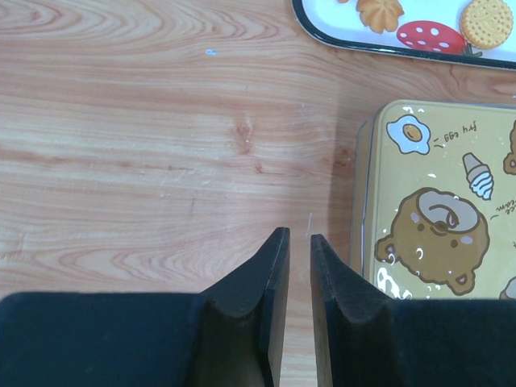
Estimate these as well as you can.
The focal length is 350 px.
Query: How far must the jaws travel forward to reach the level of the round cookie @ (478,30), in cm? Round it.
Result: Along the tool axis, the round cookie @ (478,30) sits beyond the tool tip by 24 cm.
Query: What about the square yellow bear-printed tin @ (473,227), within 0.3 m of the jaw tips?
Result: yes
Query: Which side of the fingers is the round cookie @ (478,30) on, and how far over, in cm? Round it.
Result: The arm's lateral step to align the jaws with the round cookie @ (478,30) is 16 cm right.
